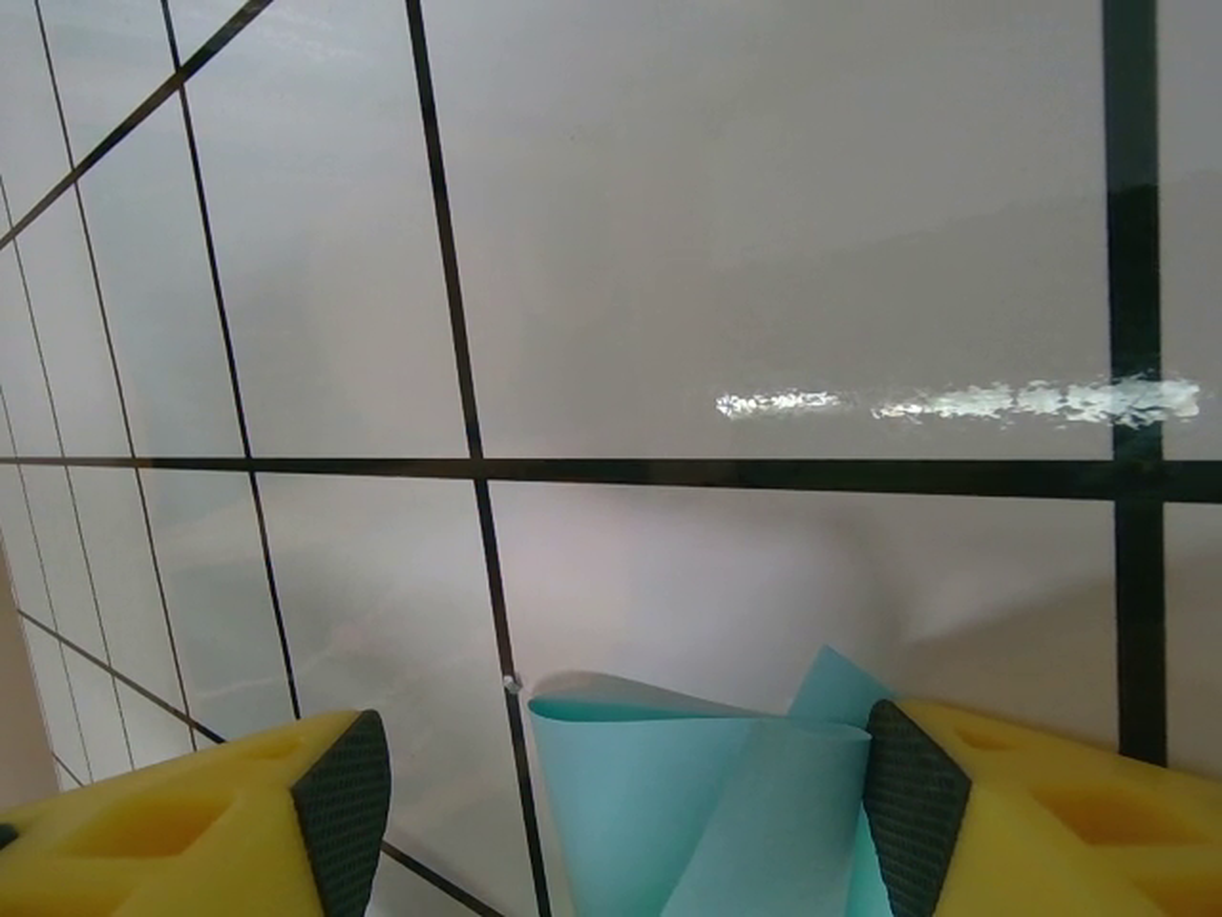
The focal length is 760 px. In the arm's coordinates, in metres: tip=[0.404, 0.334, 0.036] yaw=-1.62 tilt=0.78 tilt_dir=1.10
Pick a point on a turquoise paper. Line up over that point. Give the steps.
Turquoise paper: pixel (694, 807)
Spot straight below the gripper: (726, 683)
Offset right in the image ≈ -0.006 m
Offset up in the image ≈ -0.022 m
Image right, in the arm's axes = (cos(yaw), sin(yaw)) = (cos(-1.62), sin(-1.62)) = (-0.049, -0.999)
Image up, in the arm's axes = (-sin(yaw), cos(yaw)) = (0.999, -0.049)
Move = offset right × image right + offset up × image up = -0.006 × (-0.049, -0.999) + (-0.022) × (0.999, -0.049) = (-0.022, 0.007) m
Target = tip + move = (0.404, 0.334) + (-0.022, 0.007) = (0.382, 0.341) m
Length of the move = √((-0.022)² + 0.007²) = 0.023 m
Lined up before moving (within 0.02 m)? 0.023 ≥ 0.02, so no
